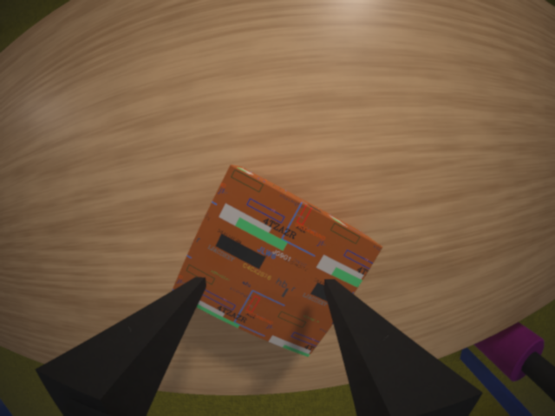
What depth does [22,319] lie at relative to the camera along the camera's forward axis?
0.248 metres

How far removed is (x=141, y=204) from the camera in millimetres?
223

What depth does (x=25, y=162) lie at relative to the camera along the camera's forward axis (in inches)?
8.54

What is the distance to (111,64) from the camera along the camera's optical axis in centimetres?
20.4

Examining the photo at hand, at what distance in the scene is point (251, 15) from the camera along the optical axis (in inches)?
7.83

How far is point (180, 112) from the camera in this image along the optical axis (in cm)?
21.2

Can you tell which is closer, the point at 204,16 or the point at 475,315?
the point at 204,16

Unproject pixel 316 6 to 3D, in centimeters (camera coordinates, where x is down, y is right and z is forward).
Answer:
(-19.5, 3.7, 19.7)

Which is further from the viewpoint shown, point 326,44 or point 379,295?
point 379,295

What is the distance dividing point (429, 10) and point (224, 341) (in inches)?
16.65

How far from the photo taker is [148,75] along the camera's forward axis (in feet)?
0.678

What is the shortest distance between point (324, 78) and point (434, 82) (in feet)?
0.376

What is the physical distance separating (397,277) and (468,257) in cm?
9.3

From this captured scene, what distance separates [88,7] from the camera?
0.192 meters

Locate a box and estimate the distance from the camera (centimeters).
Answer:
(273, 261), 17.5 centimeters

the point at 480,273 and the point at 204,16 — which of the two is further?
the point at 480,273

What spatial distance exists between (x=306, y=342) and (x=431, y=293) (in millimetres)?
150

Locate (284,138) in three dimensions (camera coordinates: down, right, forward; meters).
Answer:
(-0.059, 0.006, 0.215)
